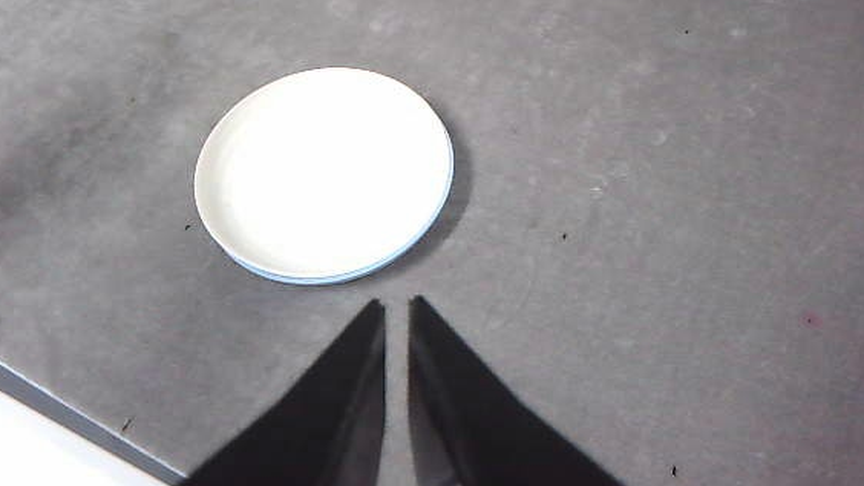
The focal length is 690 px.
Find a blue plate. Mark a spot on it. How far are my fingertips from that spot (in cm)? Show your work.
Where the fingertips would meet: pixel (399, 321), depth ≈ 12.3 cm
Blue plate: pixel (351, 275), depth ≈ 49.3 cm
Forward = object depth − fingertip depth = 49.3 − 12.3 = 37.0 cm
Right of the fingertips ≈ -3.1 cm
Down from the fingertips ≈ 5.6 cm
Distance = √(forward² + right² + down²) = √(37.0² + (-3.1)² + 5.6²) = 37.5 cm
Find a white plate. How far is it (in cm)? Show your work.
Location: (325, 170)
Edges: (237, 261), (409, 89)
Apparent size = √((409 − 237)² + (261 − 89)²) = 243 px
Real size ≈ 19.7 cm
Distance = focal length × real size ÷ apparent size = 690 × 19.7 ÷ 243 = 55.9 cm
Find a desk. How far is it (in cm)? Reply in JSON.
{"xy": [627, 66], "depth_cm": 59.2}
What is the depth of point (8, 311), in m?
0.54
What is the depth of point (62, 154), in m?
0.64
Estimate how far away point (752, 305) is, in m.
0.45
